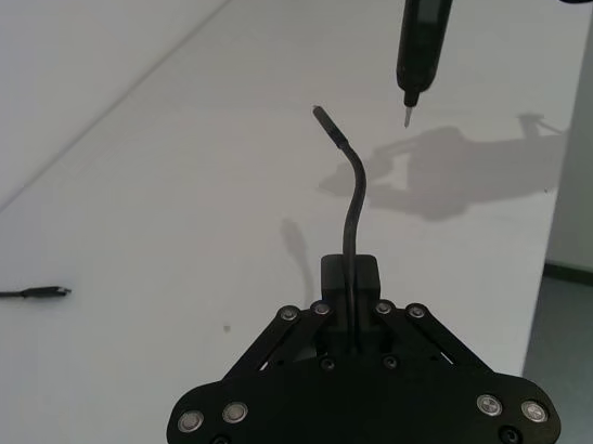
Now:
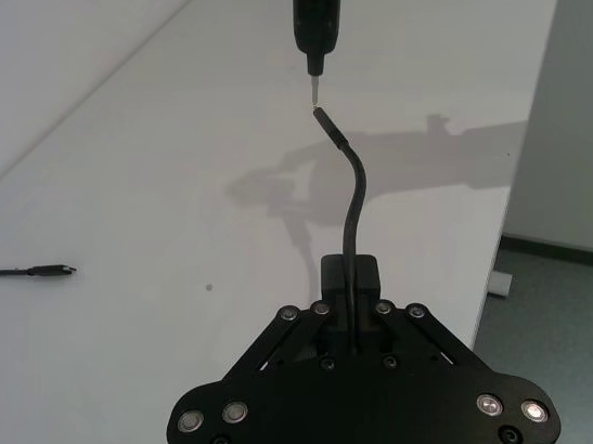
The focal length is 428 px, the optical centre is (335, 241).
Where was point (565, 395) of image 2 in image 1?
[582, 425]
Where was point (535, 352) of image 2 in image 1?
[550, 378]
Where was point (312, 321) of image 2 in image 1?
on the gripper
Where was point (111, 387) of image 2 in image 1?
[105, 424]
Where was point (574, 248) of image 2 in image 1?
[590, 270]
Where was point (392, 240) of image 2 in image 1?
[415, 270]
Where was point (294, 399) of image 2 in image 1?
on the gripper
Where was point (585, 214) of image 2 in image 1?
out of view
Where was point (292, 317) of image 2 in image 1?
on the gripper
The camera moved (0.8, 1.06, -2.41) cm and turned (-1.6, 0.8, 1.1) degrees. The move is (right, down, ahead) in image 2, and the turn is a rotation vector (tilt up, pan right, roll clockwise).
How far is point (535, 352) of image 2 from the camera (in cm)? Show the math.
In image 1: (550, 378)
Lens distortion: small
Without the rotation = (550, 378) rotated by (1.6, -0.8, -1.1) degrees = (543, 360)
Parallax in x = 543 - 535 = 8 px, too small to triangulate
Depth ≈ 93.3 cm
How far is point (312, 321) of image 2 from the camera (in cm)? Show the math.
In image 1: it moves with the camera, so can't triangulate
Depth ≈ 14.7 cm
